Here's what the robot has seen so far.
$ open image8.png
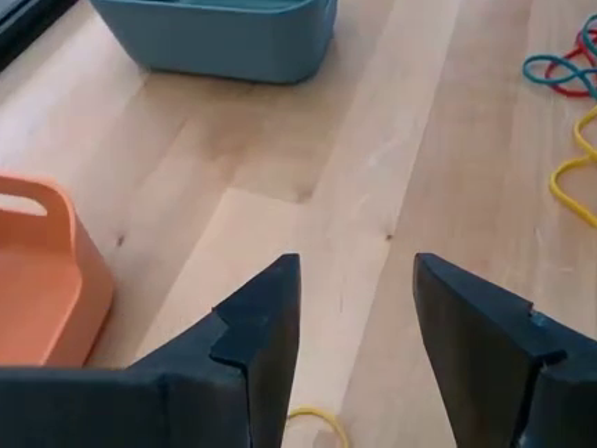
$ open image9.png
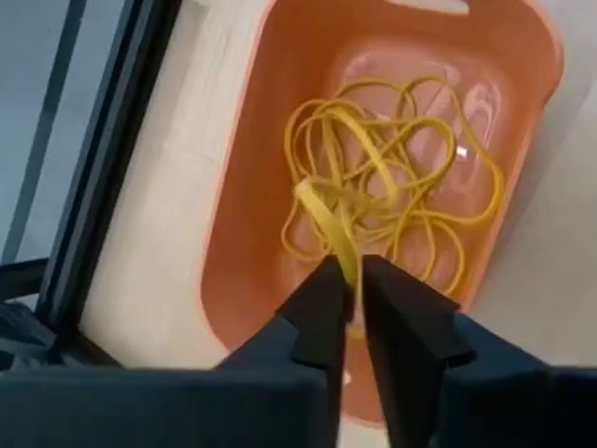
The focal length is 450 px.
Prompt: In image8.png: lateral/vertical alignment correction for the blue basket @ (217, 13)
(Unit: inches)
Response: left by 2.5 inches, up by 2.8 inches

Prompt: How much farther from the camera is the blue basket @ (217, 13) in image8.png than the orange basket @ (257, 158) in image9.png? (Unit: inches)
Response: 2.2 inches

